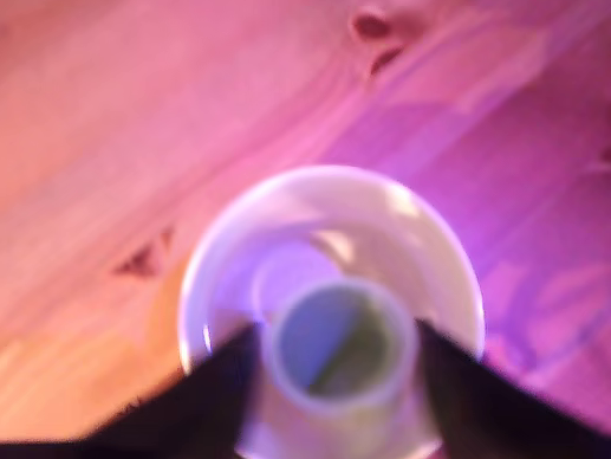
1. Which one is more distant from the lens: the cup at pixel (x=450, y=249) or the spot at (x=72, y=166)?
spot at (x=72, y=166)
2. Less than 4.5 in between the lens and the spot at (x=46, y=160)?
no
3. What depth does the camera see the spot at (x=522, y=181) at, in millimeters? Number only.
233
